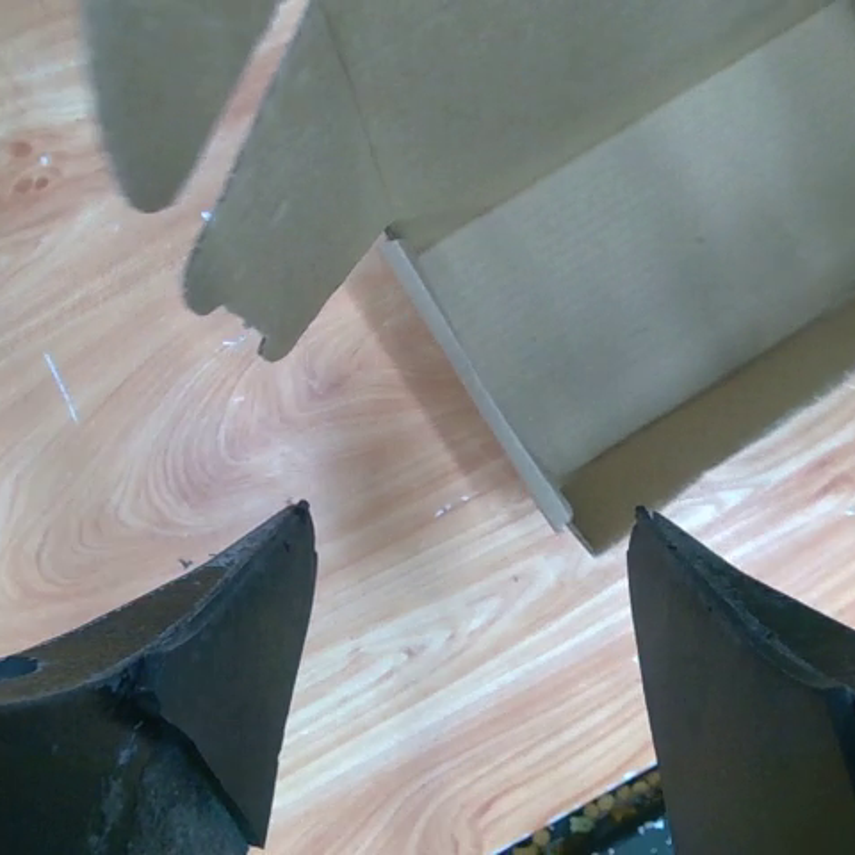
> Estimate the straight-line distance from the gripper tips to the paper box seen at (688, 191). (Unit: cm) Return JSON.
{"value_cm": 15.9}
